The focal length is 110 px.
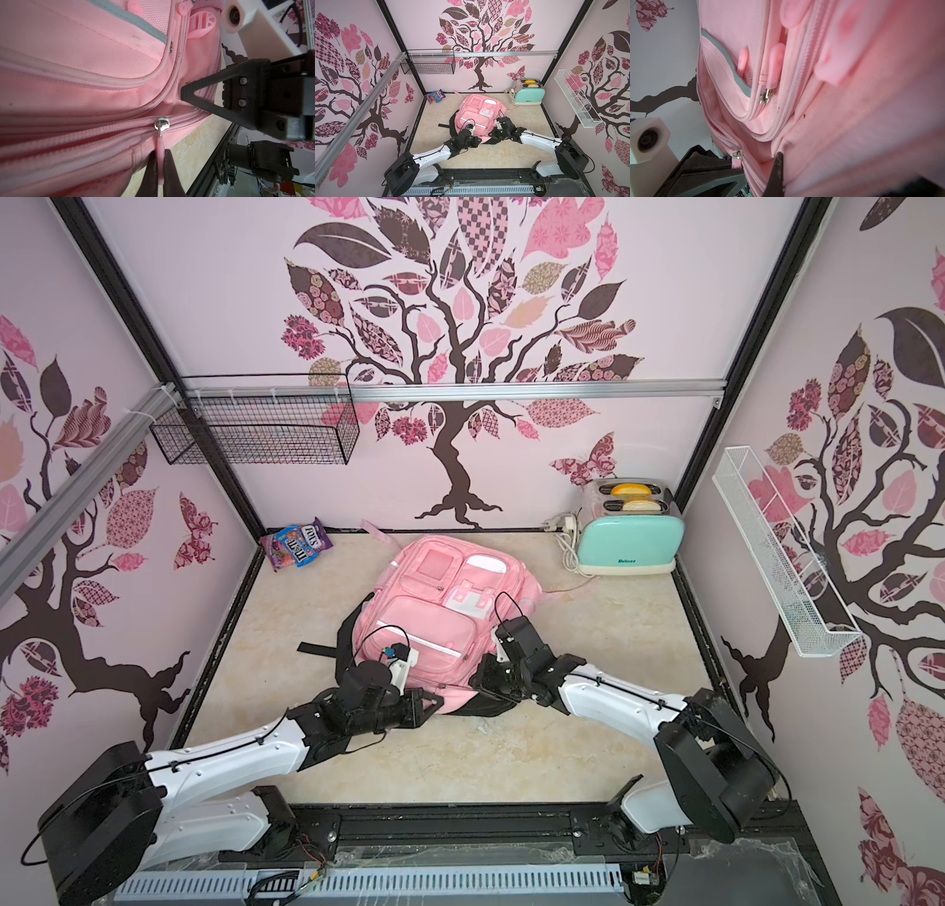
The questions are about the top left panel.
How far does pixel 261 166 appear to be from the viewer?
0.278 meters

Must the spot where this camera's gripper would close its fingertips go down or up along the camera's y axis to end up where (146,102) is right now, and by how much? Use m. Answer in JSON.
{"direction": "up", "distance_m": 0.044}

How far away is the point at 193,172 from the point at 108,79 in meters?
0.282

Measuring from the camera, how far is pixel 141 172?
171mm

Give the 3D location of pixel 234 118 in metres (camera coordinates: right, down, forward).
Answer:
(0.080, 0.023, 0.116)

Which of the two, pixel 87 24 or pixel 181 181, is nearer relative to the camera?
pixel 87 24

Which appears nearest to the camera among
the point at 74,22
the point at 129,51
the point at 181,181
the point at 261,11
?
the point at 74,22

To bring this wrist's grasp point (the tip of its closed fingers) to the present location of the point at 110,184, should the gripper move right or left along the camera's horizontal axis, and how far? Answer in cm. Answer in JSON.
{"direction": "left", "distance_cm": 3.2}

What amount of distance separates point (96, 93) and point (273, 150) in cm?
41.6

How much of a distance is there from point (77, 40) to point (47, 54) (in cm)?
1.7

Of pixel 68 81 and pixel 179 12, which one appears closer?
pixel 68 81

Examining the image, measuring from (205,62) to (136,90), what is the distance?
0.337 feet

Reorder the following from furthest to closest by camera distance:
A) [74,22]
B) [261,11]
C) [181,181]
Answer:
[181,181]
[261,11]
[74,22]

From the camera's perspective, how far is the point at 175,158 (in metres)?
0.225

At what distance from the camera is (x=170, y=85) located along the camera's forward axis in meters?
0.127

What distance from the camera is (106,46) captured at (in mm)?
78

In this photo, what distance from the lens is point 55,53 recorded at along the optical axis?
0.206ft

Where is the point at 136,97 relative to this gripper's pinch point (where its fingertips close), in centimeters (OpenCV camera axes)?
(-2.0, -4.8, 0.3)

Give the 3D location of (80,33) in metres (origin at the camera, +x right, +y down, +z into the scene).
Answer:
(-0.049, -0.036, 0.069)

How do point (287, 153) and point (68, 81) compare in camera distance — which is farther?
point (287, 153)

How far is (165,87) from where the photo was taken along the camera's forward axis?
123 mm

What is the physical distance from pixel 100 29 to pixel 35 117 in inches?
2.45

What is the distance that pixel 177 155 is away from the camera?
0.232 meters

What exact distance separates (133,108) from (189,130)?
0.215ft

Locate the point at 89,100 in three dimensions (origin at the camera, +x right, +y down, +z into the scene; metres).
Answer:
(-0.048, 0.004, 0.076)

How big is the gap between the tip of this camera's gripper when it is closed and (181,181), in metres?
0.184

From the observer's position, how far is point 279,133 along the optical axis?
0.303 ft
